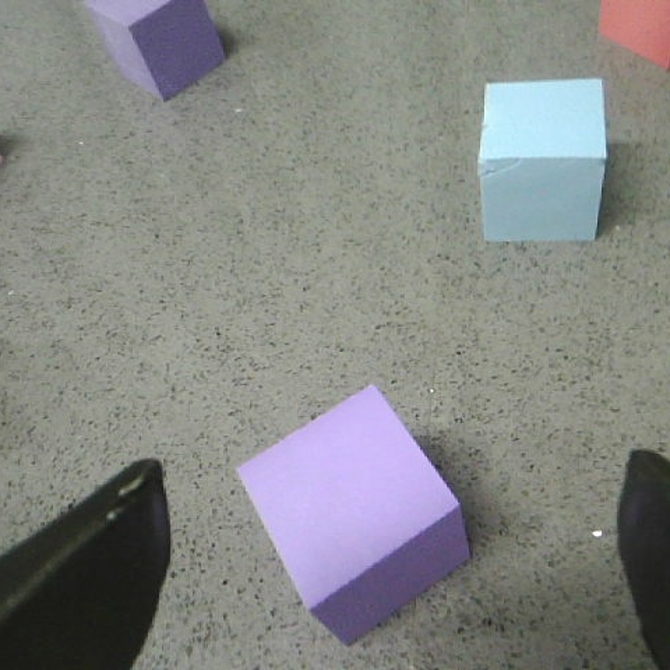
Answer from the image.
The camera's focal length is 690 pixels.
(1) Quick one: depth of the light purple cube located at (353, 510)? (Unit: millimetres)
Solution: 242 millimetres.
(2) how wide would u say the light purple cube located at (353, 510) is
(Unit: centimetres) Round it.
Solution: 6 centimetres.
